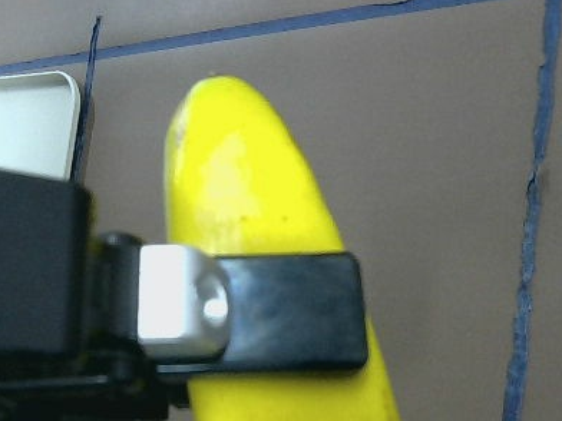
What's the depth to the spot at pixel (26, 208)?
The depth is 0.088 metres.
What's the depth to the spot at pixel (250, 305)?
The depth is 0.119 metres.
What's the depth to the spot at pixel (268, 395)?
The depth is 0.119 metres.
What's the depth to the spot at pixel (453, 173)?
The depth is 0.411 metres.
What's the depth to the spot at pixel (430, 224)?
The depth is 0.414 metres.
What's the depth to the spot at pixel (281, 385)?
The depth is 0.119 metres.
